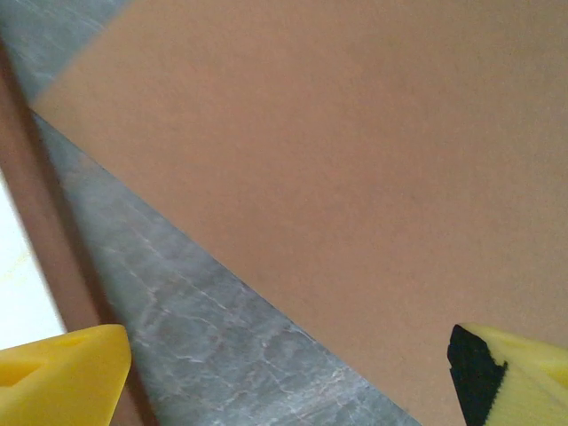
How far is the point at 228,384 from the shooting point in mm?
168

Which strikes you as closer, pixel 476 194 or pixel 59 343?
pixel 59 343

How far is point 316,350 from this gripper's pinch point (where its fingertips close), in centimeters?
8.8

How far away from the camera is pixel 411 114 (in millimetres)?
181

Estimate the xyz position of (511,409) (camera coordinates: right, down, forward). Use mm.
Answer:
(45, 38, 67)

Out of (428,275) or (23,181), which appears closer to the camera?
(23,181)

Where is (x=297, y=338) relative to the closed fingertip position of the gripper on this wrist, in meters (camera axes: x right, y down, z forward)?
(0.008, 0.027, 0.079)

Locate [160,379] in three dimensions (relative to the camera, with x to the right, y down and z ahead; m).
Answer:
(-0.057, 0.079, 0.165)

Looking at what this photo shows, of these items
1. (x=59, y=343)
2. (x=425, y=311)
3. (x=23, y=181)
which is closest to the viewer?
(x=59, y=343)

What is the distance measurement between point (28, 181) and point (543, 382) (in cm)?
18.8

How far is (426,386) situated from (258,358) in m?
0.089

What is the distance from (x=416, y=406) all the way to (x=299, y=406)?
0.201 ft

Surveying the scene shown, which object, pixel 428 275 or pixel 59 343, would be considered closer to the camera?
pixel 59 343

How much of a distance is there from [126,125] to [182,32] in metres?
0.053

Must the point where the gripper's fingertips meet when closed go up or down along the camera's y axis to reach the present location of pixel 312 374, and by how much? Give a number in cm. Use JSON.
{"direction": "down", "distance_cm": 4.5}

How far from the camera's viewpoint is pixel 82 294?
0.516 ft

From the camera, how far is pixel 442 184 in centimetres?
18.2

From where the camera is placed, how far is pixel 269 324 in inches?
6.74

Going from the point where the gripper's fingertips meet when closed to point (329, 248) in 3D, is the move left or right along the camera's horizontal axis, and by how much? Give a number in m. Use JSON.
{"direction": "right", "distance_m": 0.024}

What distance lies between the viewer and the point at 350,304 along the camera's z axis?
17.5 cm

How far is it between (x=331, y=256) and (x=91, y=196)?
0.389 ft

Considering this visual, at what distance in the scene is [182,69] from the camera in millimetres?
168

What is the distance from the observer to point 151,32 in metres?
0.167

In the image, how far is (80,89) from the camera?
0.163m

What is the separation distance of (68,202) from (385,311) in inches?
6.41

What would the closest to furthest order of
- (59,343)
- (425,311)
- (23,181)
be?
(59,343), (23,181), (425,311)

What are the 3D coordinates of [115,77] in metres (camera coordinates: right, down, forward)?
(-0.078, -0.065, 0.165)
